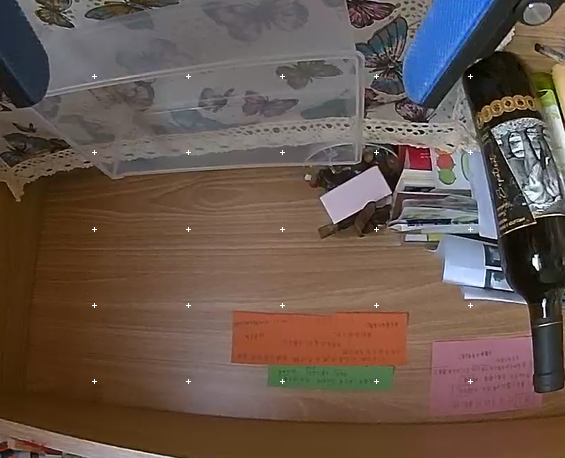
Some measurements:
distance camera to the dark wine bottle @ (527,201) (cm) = 29.1
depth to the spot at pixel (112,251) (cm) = 55.2
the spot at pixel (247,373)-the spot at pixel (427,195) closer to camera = spot at pixel (427,195)
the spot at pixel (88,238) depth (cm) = 56.4
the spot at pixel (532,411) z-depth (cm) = 40.1
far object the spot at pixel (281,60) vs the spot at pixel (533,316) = spot at pixel (533,316)
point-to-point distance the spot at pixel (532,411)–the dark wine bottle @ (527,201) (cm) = 27.4
